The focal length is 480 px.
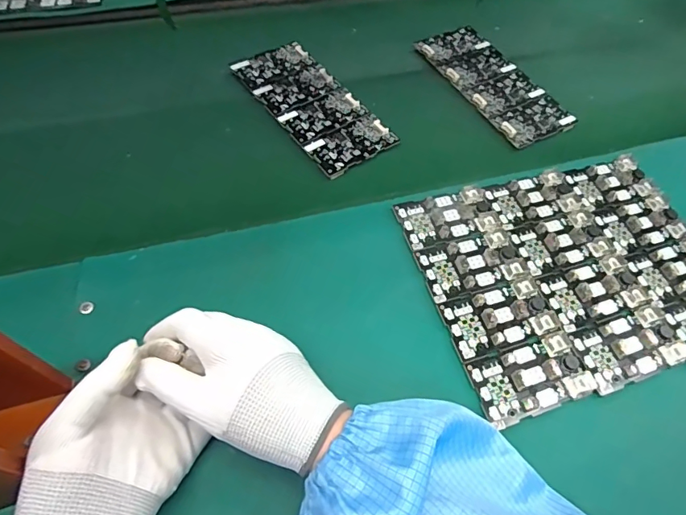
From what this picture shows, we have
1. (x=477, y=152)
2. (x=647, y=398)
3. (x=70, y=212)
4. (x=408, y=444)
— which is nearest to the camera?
(x=408, y=444)

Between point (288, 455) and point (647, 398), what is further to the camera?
point (647, 398)

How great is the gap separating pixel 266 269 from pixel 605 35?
2.034ft

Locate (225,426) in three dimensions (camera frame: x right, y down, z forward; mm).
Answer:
(-71, 103, 308)

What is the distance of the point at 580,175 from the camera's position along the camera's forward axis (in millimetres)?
501

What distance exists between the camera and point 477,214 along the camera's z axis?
476 millimetres

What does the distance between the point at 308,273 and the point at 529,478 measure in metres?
0.246

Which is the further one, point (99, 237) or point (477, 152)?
point (99, 237)

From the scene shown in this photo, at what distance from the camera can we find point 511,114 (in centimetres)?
56.6

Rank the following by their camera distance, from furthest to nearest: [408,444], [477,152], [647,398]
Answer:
1. [477,152]
2. [647,398]
3. [408,444]

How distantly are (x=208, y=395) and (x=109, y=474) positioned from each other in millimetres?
73

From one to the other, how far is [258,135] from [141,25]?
22.3 cm

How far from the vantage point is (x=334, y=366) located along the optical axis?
0.406 m

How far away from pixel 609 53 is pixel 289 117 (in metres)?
0.475

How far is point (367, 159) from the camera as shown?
533 mm

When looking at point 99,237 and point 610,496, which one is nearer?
point 610,496

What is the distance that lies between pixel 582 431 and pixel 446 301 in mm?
149

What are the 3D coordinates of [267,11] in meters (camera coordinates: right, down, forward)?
(-0.107, -0.356, 0.685)

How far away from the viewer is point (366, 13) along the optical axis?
0.696 metres

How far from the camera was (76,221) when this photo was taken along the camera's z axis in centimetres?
70.7

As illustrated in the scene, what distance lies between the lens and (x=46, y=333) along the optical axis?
0.456m

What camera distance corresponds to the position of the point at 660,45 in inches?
25.94

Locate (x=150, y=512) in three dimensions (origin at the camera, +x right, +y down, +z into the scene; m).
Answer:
(-0.121, 0.163, 0.326)
